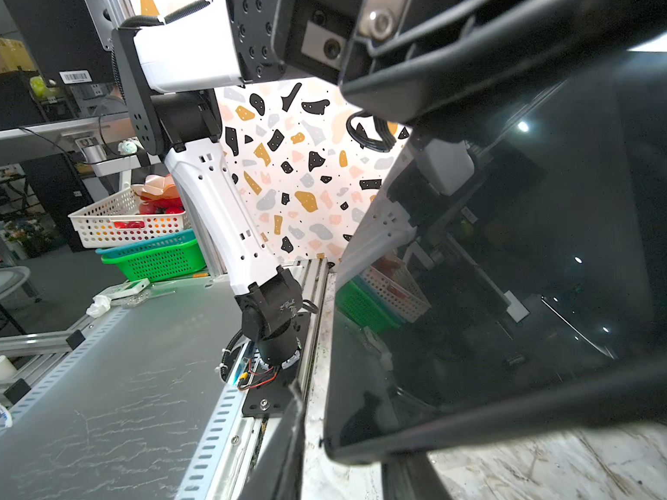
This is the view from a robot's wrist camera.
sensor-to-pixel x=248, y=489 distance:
0.06 metres
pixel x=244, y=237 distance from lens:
0.40 metres
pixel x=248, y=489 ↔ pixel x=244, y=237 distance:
0.35 metres
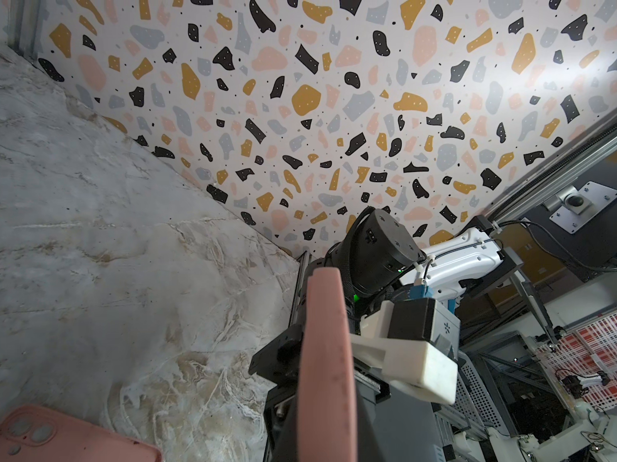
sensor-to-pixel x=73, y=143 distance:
0.50 metres
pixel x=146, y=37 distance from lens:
0.57 metres
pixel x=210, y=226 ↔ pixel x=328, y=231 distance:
0.32 metres
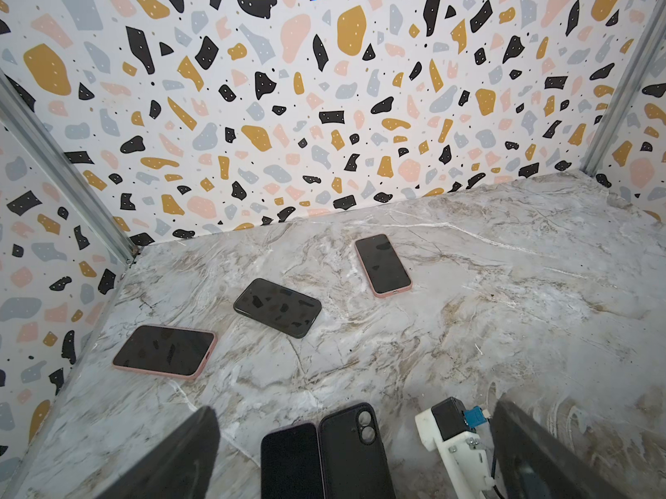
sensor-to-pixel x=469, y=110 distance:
0.62 metres
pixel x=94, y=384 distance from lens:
0.45 metres
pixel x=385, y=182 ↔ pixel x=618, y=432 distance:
0.58 metres
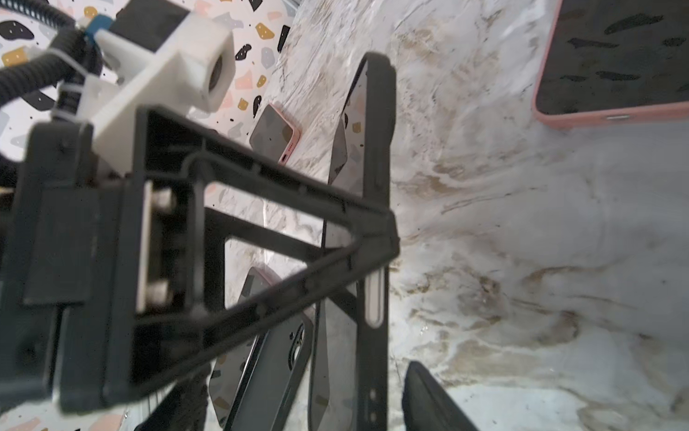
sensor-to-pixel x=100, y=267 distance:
0.06 metres
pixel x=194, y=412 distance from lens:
0.08 metres
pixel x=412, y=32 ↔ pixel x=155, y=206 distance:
0.30 metres
